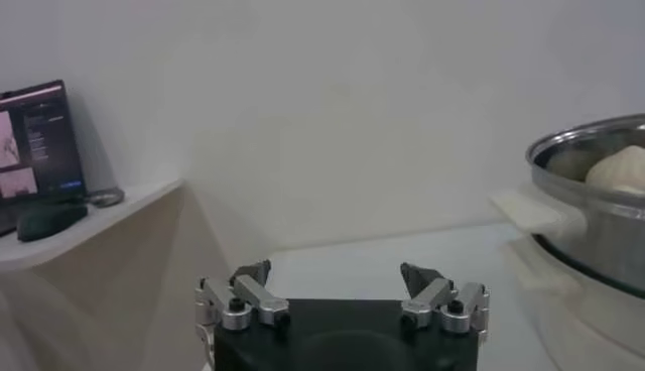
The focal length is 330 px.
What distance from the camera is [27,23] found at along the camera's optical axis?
2.341 ft

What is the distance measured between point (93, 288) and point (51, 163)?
0.379 metres

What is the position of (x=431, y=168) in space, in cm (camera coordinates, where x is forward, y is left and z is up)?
(64.6, -21.0, 3.5)

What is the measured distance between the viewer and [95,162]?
783mm

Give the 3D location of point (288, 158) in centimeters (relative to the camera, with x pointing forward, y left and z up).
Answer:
(69.2, 7.4, 5.8)

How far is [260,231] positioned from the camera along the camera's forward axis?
0.755 m

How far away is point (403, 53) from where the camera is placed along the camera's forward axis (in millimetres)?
598

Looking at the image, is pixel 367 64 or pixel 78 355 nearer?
pixel 367 64

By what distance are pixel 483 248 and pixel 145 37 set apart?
77.2 cm

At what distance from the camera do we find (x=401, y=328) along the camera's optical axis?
0.144 m

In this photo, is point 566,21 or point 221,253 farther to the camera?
point 221,253

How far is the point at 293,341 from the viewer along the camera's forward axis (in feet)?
0.445

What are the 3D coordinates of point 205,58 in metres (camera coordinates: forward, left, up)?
(0.665, 0.240, 0.257)

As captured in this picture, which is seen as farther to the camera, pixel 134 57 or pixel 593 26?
pixel 134 57

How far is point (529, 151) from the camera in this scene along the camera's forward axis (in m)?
0.342

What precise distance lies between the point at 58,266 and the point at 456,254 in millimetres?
1026

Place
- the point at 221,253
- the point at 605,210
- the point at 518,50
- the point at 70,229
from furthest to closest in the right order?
the point at 221,253
the point at 518,50
the point at 70,229
the point at 605,210

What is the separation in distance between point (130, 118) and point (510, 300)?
2.631ft

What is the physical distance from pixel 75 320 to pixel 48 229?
2.106ft

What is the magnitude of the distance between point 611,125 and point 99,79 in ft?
2.970

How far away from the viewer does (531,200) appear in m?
0.287

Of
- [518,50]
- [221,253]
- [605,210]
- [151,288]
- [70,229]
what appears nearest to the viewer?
[605,210]

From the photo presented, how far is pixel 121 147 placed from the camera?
75.8 cm
